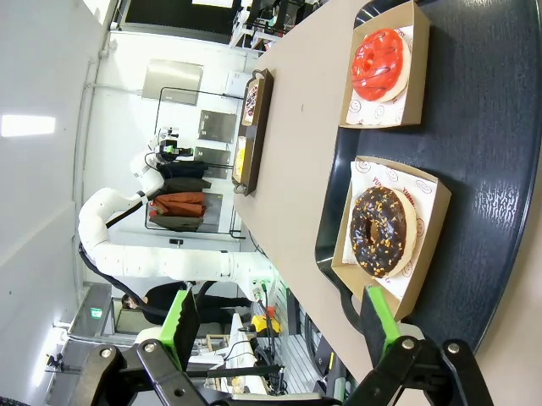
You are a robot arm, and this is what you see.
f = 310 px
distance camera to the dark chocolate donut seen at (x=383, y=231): 28cm.
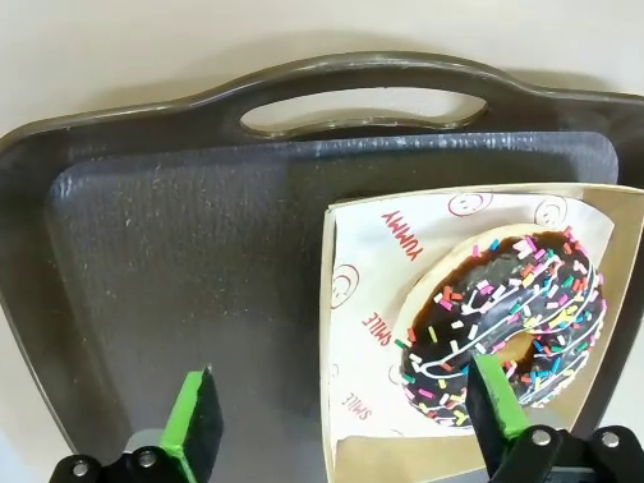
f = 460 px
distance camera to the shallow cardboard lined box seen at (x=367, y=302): 18cm.
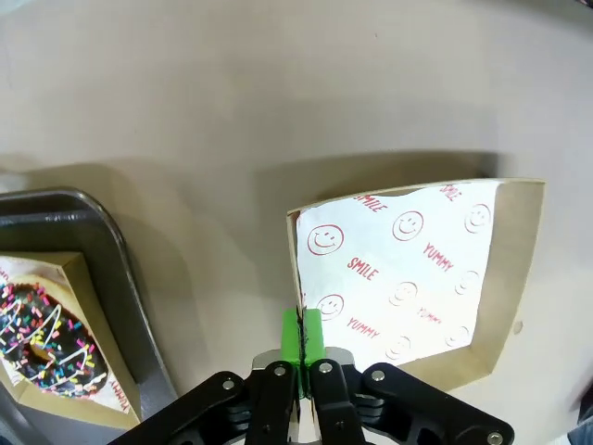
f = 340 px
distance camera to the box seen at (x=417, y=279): 18cm.
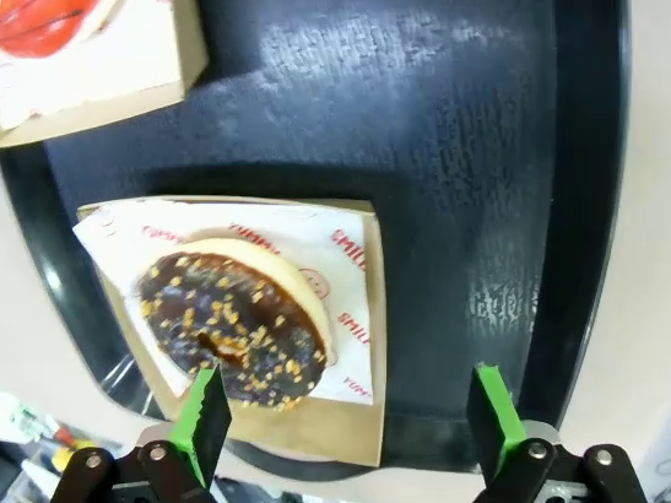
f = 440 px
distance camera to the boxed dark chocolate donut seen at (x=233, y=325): 18cm.
